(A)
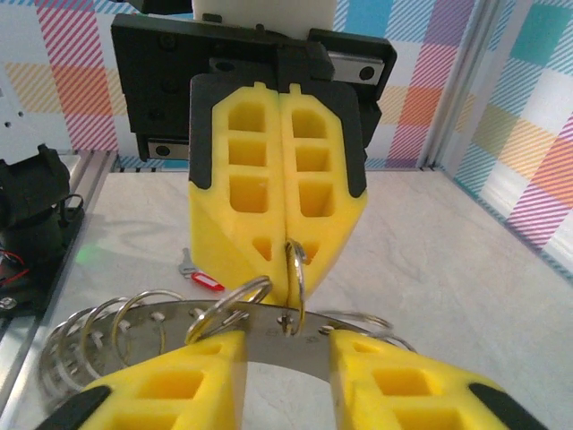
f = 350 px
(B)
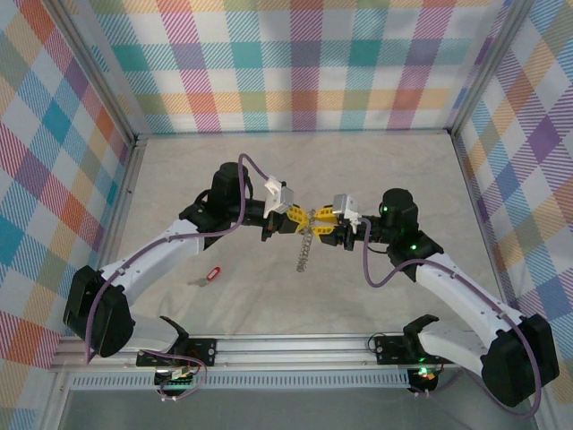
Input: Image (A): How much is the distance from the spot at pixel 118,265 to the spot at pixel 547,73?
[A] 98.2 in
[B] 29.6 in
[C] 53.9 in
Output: [B]
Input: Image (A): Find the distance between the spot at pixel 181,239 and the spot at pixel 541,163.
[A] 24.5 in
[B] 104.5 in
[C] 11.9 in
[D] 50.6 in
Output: [A]
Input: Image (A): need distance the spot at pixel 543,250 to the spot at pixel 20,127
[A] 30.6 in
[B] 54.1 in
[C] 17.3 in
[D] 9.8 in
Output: [A]
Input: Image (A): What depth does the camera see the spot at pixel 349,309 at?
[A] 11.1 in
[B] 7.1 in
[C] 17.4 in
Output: [C]
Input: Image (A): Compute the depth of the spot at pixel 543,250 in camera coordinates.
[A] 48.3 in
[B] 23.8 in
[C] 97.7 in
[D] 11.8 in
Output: [B]
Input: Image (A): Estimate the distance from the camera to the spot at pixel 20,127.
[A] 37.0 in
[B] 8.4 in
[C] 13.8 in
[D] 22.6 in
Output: [C]
